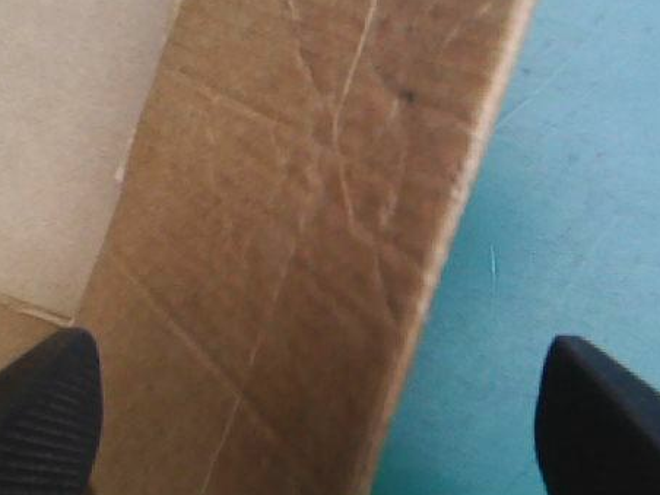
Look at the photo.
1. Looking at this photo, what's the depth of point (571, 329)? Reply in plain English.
Seen from the camera, point (571, 329) lies at a depth of 9 inches.
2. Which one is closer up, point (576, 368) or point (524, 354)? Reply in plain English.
Looking at point (576, 368) and point (524, 354), the camera sits closer to point (576, 368).
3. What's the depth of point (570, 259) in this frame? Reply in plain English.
The depth at point (570, 259) is 8 inches.
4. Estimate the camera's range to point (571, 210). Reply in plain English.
In camera coordinates, point (571, 210) has a depth of 8 inches.
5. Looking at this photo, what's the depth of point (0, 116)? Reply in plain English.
From the lens, point (0, 116) is about 9 inches away.
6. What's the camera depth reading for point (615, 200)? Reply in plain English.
In camera coordinates, point (615, 200) has a depth of 8 inches.
